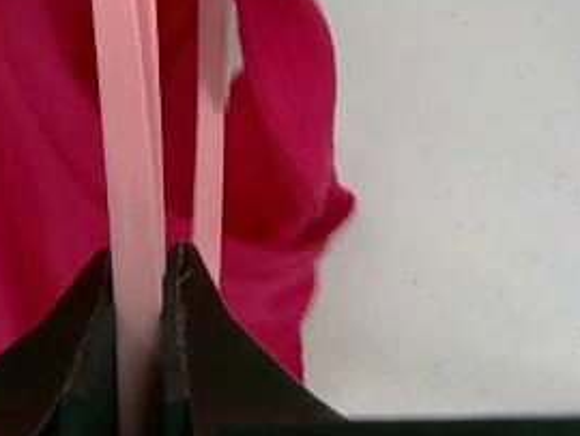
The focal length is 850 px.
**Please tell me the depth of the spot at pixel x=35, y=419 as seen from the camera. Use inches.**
2.9

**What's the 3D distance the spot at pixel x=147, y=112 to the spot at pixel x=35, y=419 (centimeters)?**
5.7

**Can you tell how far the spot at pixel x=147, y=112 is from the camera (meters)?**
0.121

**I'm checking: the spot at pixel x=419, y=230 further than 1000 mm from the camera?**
No.

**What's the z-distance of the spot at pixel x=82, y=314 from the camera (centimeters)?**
10.6

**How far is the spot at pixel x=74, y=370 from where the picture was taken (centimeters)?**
8.9

